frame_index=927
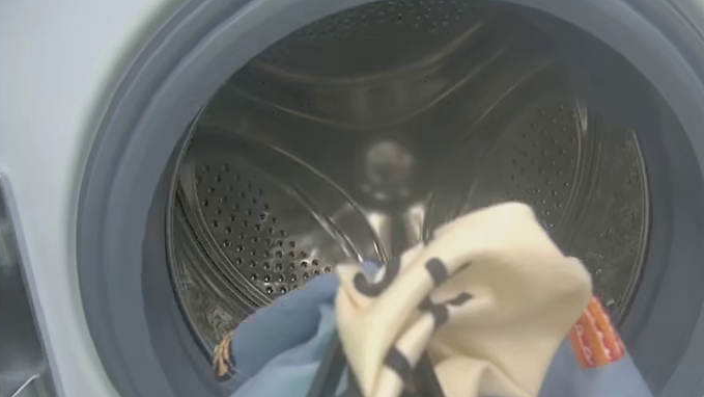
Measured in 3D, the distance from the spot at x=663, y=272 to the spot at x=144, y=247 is 26.1 cm.
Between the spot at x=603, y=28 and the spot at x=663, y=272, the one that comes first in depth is the spot at x=603, y=28.
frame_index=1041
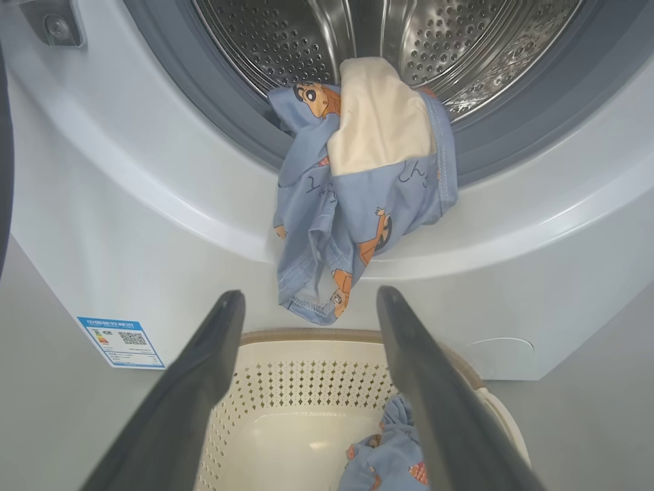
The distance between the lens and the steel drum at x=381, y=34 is 45.5 cm.
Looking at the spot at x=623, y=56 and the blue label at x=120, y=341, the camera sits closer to the spot at x=623, y=56.
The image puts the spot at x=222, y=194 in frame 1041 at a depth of 25.6 cm.
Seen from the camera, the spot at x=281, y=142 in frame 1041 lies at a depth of 24.1 cm.
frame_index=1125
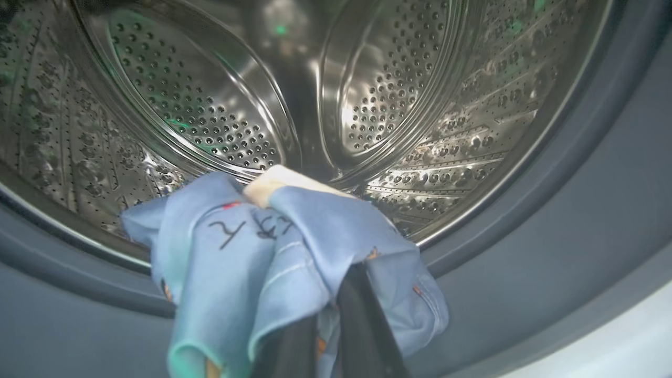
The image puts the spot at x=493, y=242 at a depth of 13.8 cm.
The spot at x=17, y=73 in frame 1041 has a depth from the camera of 17.7 cm.
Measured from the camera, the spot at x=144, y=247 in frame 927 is 23.5 cm away.
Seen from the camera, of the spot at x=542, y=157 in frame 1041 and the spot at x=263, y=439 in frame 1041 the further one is the spot at x=263, y=439 in frame 1041.
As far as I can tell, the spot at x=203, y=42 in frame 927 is 19.9 cm from the camera.
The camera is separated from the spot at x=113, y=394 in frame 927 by 24.9 cm.
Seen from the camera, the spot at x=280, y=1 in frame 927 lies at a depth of 19.1 cm.
